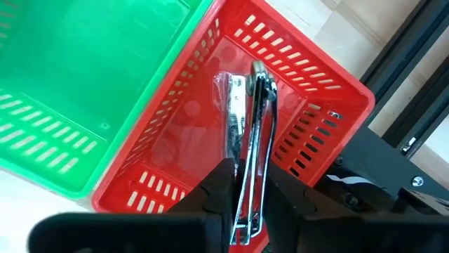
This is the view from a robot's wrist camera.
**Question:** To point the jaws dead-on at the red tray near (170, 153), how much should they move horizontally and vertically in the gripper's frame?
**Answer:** Left 5.5 centimetres / down 3.1 centimetres.

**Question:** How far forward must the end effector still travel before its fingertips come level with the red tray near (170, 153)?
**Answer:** 7.4 centimetres.

